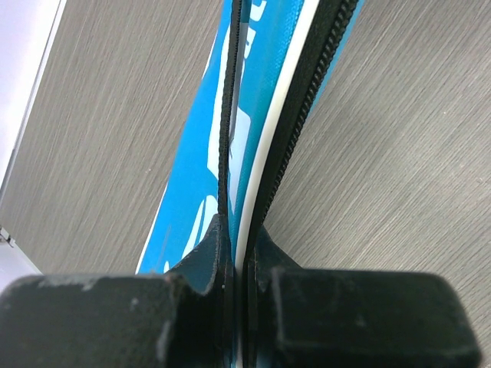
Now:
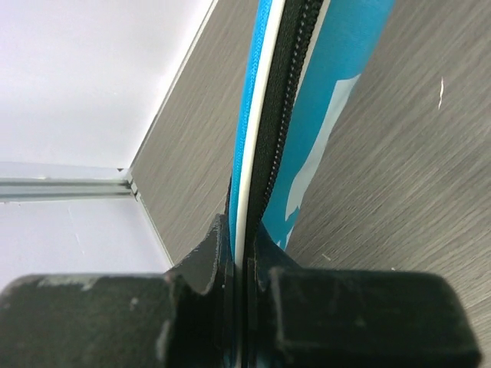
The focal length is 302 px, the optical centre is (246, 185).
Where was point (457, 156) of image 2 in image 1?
[297, 165]
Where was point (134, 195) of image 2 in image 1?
[7, 241]
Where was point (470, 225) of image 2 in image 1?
[315, 218]
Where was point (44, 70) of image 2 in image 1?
out of view
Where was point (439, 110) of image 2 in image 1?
hidden
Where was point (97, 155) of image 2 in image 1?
out of view
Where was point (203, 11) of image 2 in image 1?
[44, 35]
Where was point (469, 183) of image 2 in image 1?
[308, 186]
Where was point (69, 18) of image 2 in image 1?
out of view
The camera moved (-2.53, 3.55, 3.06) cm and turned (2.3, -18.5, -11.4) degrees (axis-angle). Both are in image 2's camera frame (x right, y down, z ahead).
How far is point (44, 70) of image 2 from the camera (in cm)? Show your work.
In image 1: out of view, so can't triangulate
Depth ≈ 41.2 cm
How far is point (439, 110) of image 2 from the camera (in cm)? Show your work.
In image 1: hidden, so can't triangulate
Depth ≈ 25.0 cm
